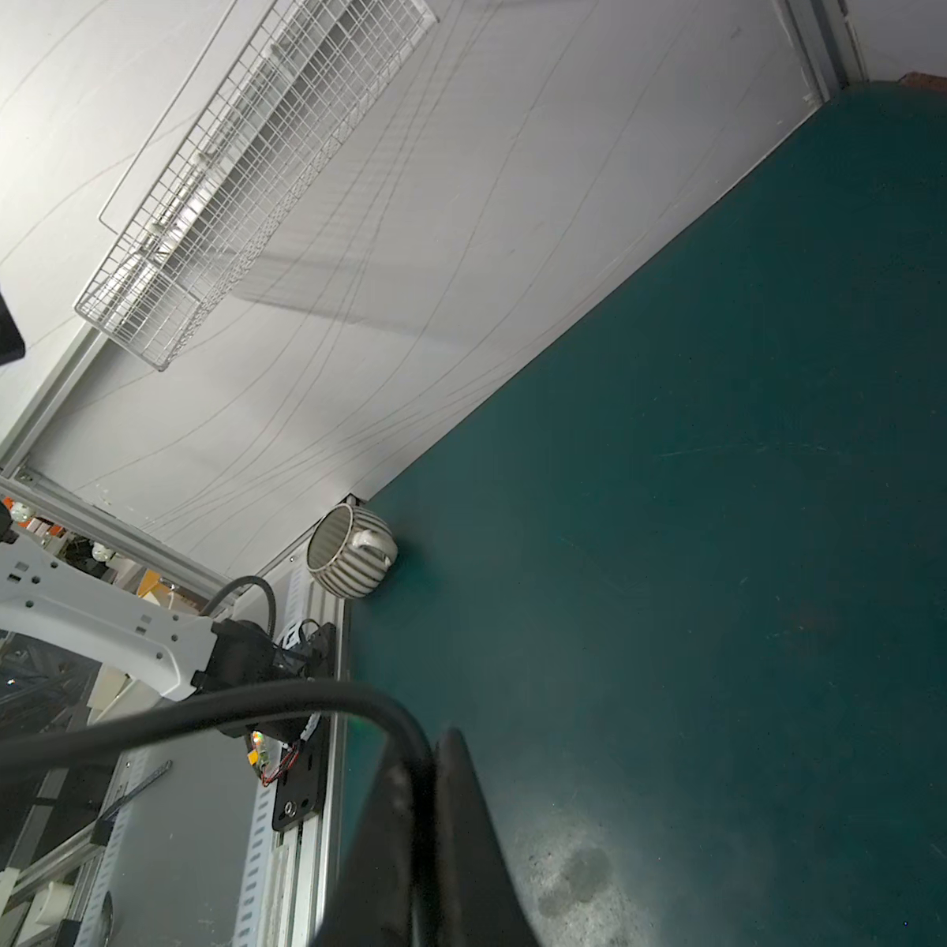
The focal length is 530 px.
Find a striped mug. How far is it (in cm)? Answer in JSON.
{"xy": [352, 547], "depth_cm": 60.6}
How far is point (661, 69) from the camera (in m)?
0.537
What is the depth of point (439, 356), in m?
0.693
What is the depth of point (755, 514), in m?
0.367
